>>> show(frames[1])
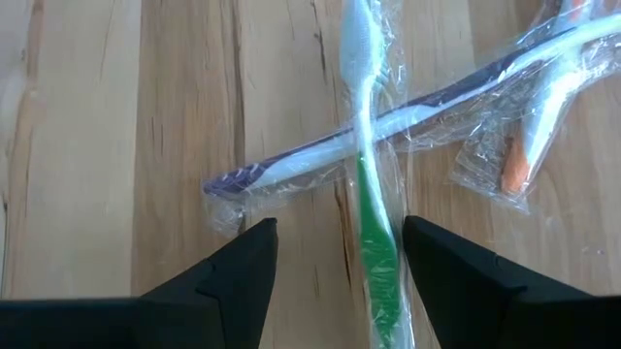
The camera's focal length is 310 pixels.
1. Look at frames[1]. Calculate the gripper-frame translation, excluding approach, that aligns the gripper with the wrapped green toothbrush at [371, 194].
Right 6 mm, up 15 mm
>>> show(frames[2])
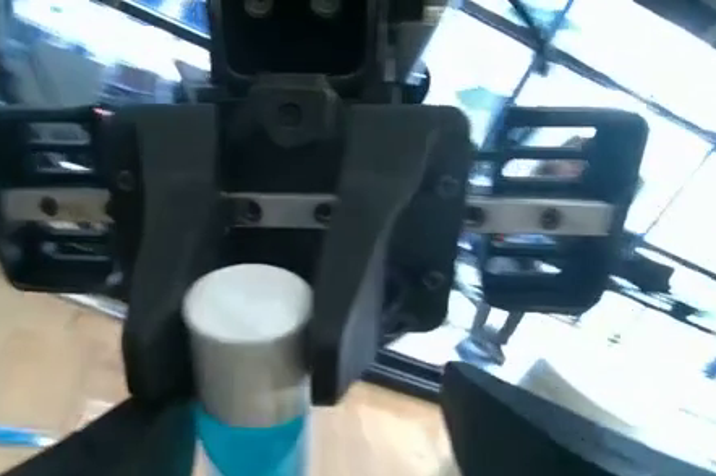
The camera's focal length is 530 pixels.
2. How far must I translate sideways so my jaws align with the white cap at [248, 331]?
Left 16 mm
